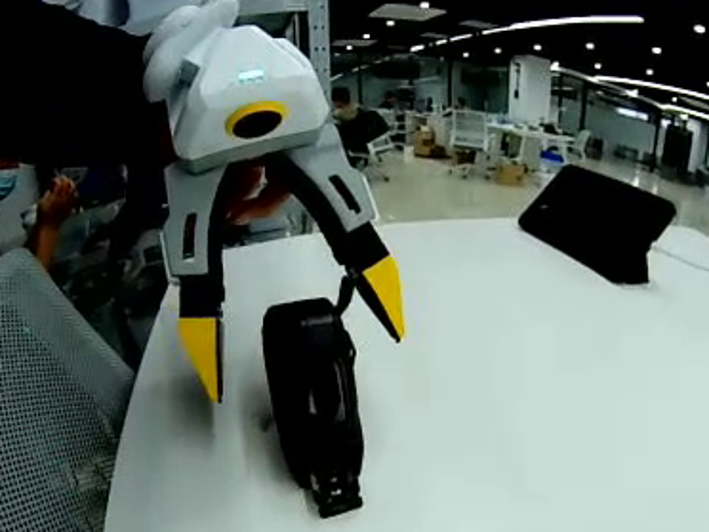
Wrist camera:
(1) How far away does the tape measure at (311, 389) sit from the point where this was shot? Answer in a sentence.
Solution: The tape measure at (311, 389) appears at a camera distance of 190 mm.
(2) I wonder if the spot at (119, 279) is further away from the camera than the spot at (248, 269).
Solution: yes
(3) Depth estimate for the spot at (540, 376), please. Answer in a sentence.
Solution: The spot at (540, 376) lies at roughly 276 mm from the camera.
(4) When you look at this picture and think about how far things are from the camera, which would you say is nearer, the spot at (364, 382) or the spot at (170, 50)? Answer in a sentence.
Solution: Between the spot at (170, 50) and the spot at (364, 382), the nearer to the camera turns out to be the spot at (170, 50).
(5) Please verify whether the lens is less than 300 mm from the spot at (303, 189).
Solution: yes
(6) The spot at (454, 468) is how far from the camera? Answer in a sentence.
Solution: Along the camera's viewing axis, the spot at (454, 468) is 204 mm out.
